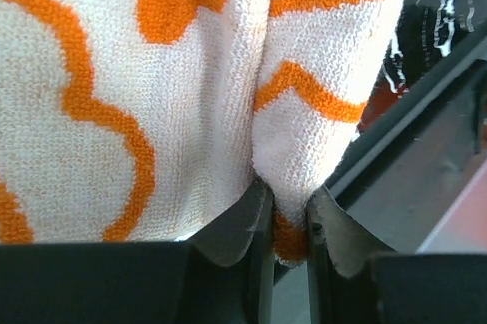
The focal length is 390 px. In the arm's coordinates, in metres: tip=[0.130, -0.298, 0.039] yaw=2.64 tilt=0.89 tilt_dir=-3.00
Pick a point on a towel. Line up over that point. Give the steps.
Towel: at (180, 42)
Spot straight below the gripper: (254, 163)
Error right in the image ≈ -0.028 m
Error up in the image ≈ 0.053 m
Image right, in the arm's axes = (cos(yaw), sin(yaw)) = (cos(2.64), sin(2.64)) = (-0.877, 0.481)
Image up, in the arm's axes = (-sin(yaw), cos(yaw)) = (-0.481, -0.877)
Move = error right × image right + error up × image up = -0.028 × (-0.877, 0.481) + 0.053 × (-0.481, -0.877) = (-0.001, -0.060) m
Goal = tip + move = (0.130, -0.298) + (-0.001, -0.060) = (0.129, -0.358) m
Distance to move = √((-0.001)² + (-0.060)²) = 0.060 m
Lined up before the move (within 0.02 m)? 0.060 ≥ 0.02, so no
